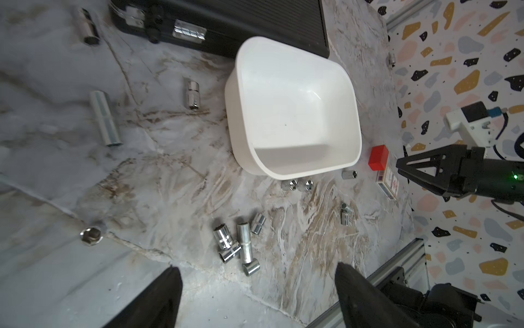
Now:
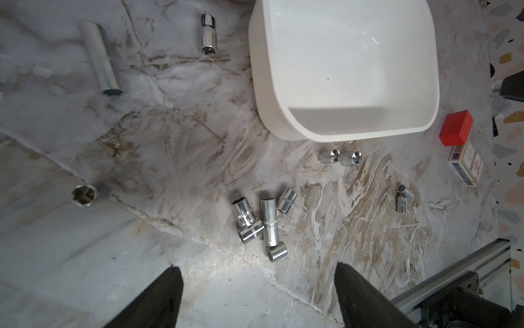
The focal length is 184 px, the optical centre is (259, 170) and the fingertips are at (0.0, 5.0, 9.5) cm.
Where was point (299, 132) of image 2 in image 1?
[264, 172]
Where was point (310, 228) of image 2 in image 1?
[277, 245]
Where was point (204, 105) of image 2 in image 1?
[189, 150]
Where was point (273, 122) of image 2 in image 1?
[245, 162]
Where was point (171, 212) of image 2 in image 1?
[161, 242]
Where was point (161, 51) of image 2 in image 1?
[153, 108]
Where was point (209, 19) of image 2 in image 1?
[194, 85]
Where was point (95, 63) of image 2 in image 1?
[100, 122]
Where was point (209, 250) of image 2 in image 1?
[194, 272]
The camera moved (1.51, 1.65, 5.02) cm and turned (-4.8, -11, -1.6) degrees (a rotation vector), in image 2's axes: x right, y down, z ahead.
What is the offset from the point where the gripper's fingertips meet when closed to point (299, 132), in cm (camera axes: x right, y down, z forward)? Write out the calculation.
Same point in image 1: (264, 172)
Lens distortion: small, but non-square pixels can throw off triangulation
Estimated depth ≈ 15.1 cm
Right of the camera ≈ 3.3 cm
Down from the camera ≈ -2.9 cm
Offset = (right, down, depth) − fingertips = (3.3, -2.9, 15.1) − (0.0, 5.0, 9.5) = (3.3, -7.9, 5.6) cm
Between the fingers? no
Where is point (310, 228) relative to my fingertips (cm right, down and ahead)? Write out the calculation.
Same point in image 1: (277, 245)
Lens distortion: small
With the camera's turn undone = (277, 245) rotated by (4.8, 11, 1.6) degrees = (311, 231)
Parallax in y = 231 − 228 = 3 px, too small to triangulate
Estimated depth ≈ 23.6 cm
Right of the camera ≈ 6.7 cm
Down from the camera ≈ 7.0 cm
Offset = (right, down, depth) − fingertips = (6.7, 7.0, 23.6) − (0.0, 5.0, 9.5) = (6.7, 2.0, 14.1) cm
Between the fingers? no
